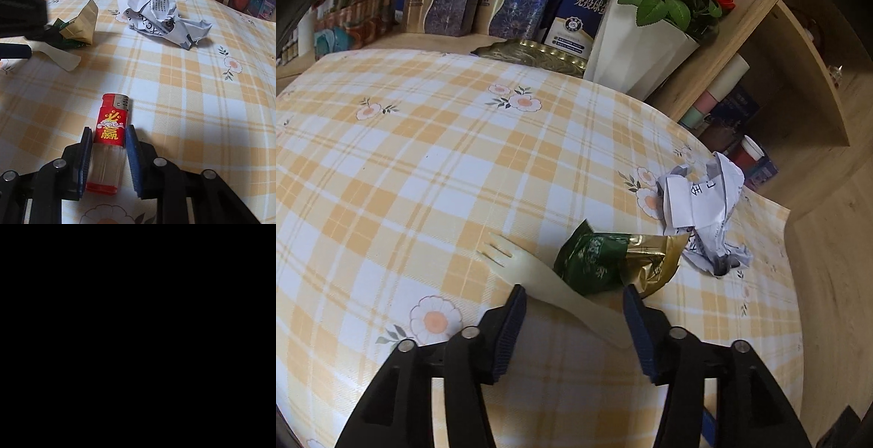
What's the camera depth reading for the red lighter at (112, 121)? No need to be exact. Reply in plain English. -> The depth is 129 mm.
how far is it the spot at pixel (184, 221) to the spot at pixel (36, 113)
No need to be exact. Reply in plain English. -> Close to 145 mm.
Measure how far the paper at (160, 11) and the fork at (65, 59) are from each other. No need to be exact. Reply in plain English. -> About 132 mm apart.
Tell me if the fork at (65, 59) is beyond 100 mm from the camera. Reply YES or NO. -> YES.
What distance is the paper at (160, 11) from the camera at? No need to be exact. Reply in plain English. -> Roughly 180 mm.
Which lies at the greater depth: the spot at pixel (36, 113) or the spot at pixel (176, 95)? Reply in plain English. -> The spot at pixel (176, 95), by depth.
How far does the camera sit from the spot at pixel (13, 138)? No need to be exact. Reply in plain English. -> Around 117 mm.
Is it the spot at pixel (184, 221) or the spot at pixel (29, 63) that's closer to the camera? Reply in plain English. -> The spot at pixel (184, 221).
